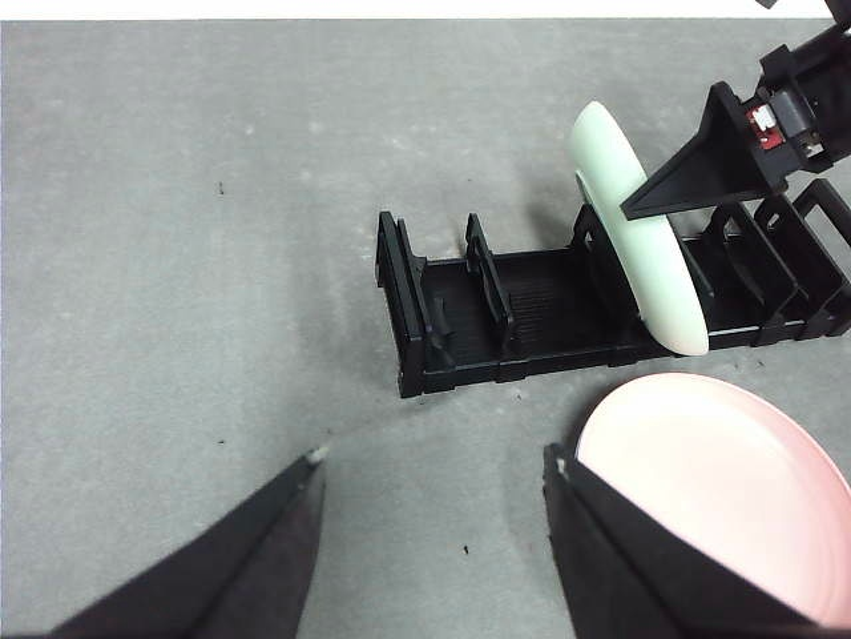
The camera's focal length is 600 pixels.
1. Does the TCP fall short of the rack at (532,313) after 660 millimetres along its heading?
no
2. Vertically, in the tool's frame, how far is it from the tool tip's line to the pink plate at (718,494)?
down by 197 millimetres
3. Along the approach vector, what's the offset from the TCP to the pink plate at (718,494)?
257 millimetres
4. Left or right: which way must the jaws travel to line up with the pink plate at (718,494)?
right
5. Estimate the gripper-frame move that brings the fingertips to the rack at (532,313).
right by 80 millimetres; down by 99 millimetres; forward by 367 millimetres
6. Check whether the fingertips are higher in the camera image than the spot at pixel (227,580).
yes
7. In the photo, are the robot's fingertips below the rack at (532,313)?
yes
